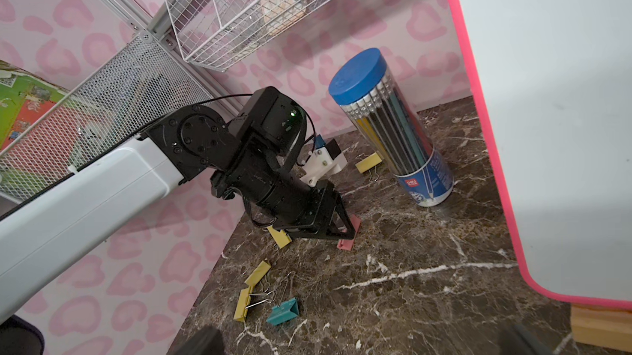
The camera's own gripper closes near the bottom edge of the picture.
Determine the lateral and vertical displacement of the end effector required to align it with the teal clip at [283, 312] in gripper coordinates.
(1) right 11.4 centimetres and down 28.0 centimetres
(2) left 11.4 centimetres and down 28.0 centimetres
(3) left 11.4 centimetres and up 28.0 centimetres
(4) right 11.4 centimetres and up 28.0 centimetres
2
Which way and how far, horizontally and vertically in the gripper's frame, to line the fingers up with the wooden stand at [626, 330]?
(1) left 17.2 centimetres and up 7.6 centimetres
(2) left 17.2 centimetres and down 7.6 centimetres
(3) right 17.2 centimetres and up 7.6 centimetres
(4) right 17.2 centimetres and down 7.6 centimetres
4
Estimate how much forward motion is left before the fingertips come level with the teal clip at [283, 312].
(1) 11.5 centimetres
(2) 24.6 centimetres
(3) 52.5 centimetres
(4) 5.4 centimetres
2
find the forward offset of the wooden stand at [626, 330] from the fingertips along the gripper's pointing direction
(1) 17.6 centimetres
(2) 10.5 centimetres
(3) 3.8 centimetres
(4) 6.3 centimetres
4
